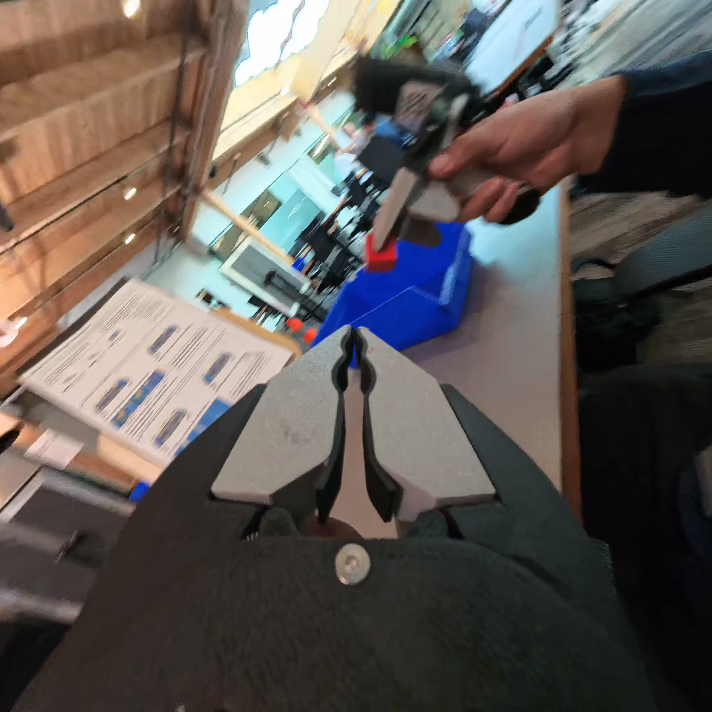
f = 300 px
| more remote of the surface at x=276, y=471 and the surface at x=520, y=204 | the surface at x=520, y=204 |
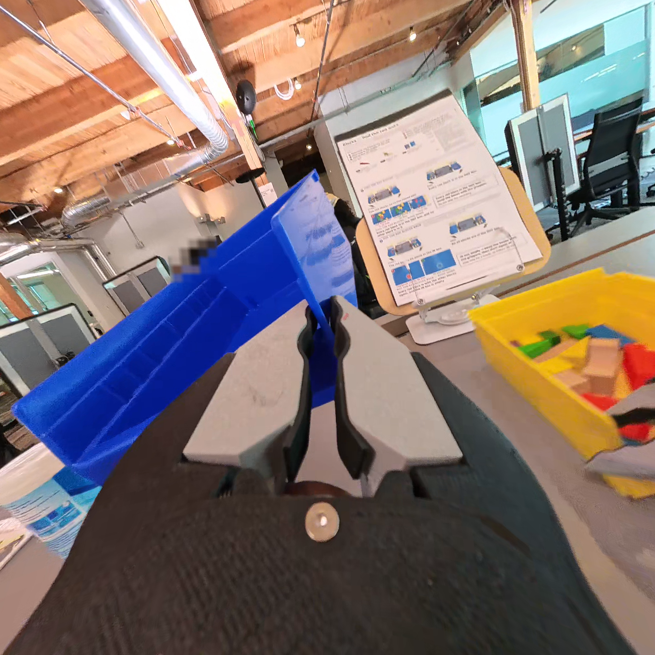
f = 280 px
| more remote of the surface at x=55, y=478 and the surface at x=395, y=589 | the surface at x=55, y=478 |
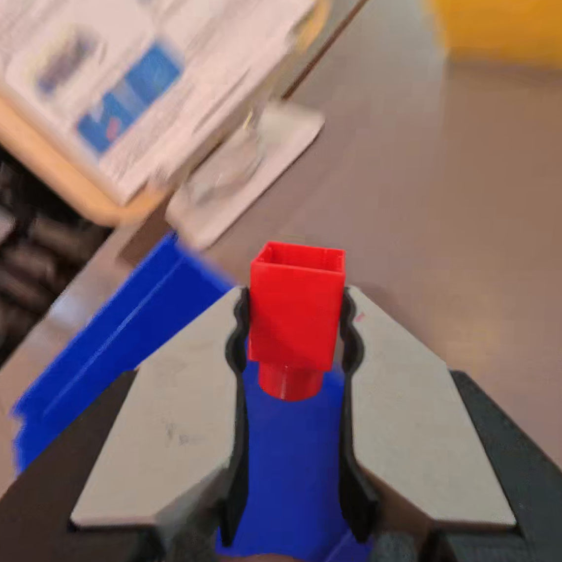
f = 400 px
| more remote of the surface at x=475, y=207 and the surface at x=427, y=374 | the surface at x=475, y=207 |
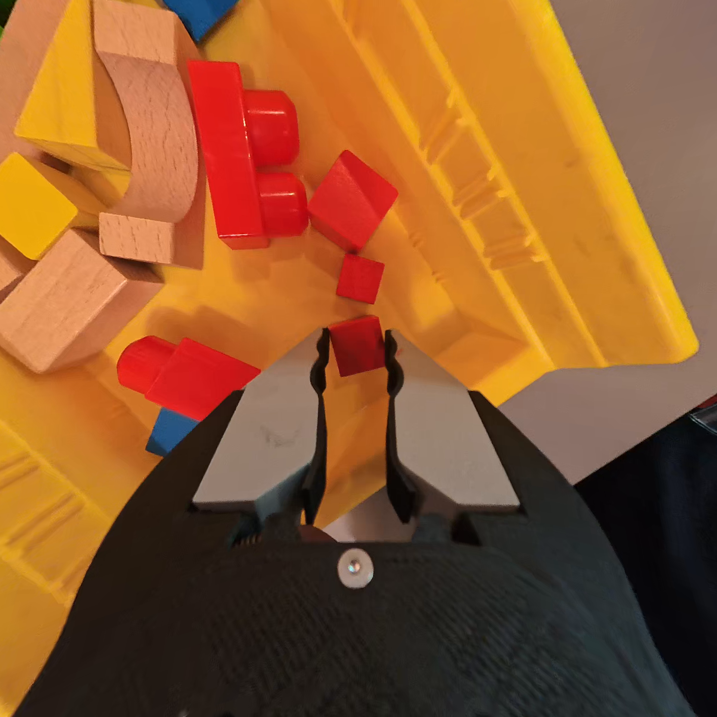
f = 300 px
| more remote of the surface at x=255, y=520 and the surface at x=208, y=162 | the surface at x=208, y=162 |
